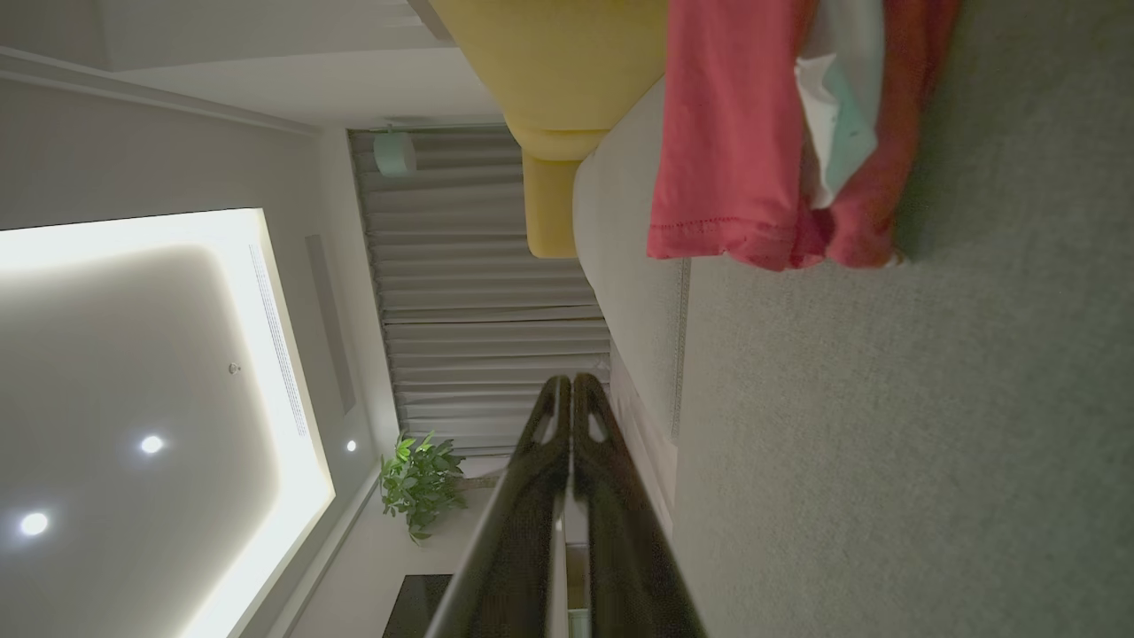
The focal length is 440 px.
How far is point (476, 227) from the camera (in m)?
3.59
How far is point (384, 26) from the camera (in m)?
1.50
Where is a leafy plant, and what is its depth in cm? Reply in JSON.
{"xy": [419, 477], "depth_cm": 327.4}
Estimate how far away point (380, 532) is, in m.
3.37
